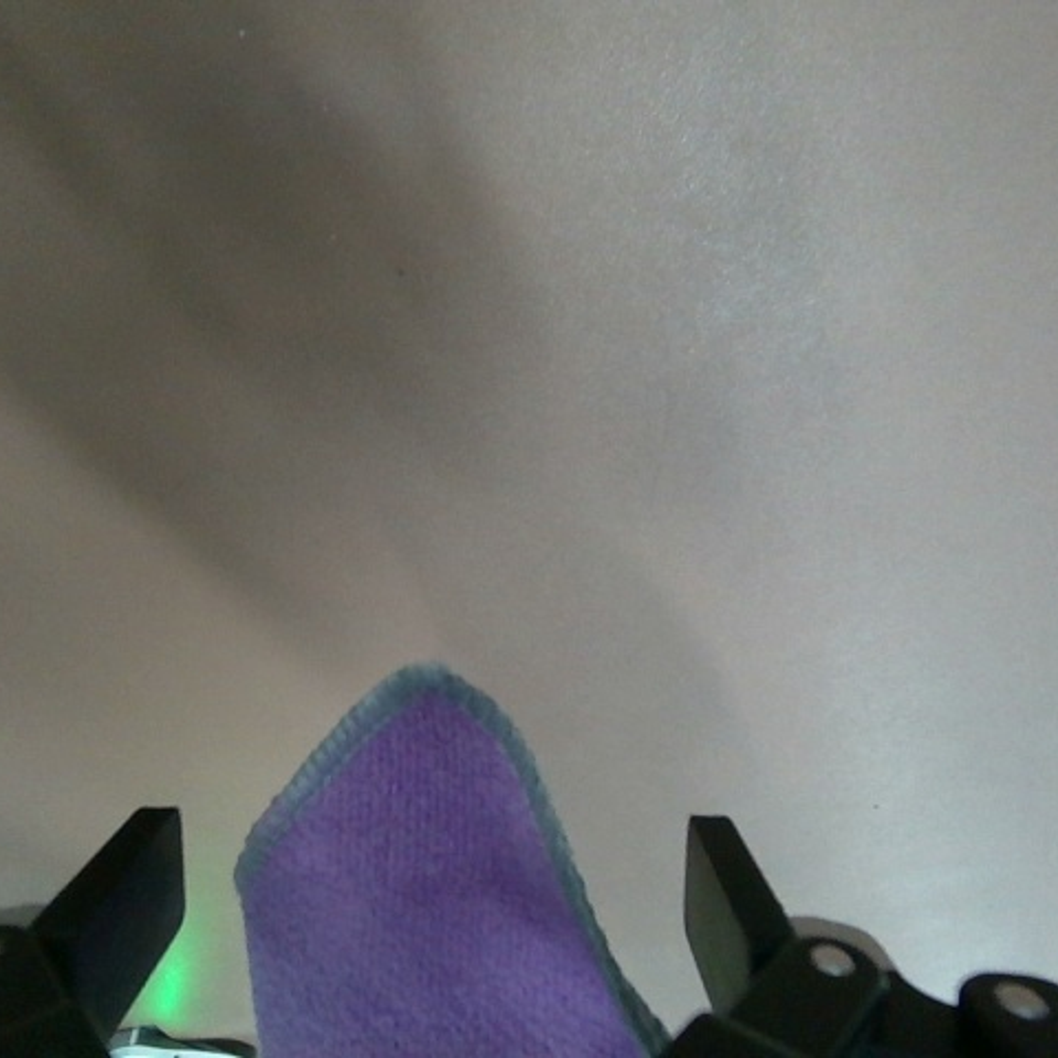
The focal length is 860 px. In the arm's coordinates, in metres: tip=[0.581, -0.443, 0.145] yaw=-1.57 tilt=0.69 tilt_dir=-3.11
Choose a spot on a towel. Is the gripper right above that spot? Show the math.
Towel: at (422, 920)
Spot straight below the gripper: (437, 689)
Offset right in the image ≈ -0.001 m
Offset up in the image ≈ 0.007 m, after correcting for the viewing angle (in raw pixels, the point is below the landing spot)
Image right, in the arm's axes = (cos(yaw), sin(yaw)) = (cos(-1.57), sin(-1.57)) = (0.001, -1.000)
Image up, in the arm's axes = (-sin(yaw), cos(yaw)) = (1.000, 0.001)
Move = offset right * image right + offset up * image up = -0.001 * (0.001, -1.000) + 0.007 * (1.000, 0.001) = (0.007, 0.001) m
Goal = tip + move = (0.581, -0.443) + (0.007, 0.001) = (0.588, -0.442) m
Length of the move = sqrt(0.007^2 + 0.001^2) = 0.007 m
Lined up (within 0.02 m)? 0.007 < 0.02, so yes
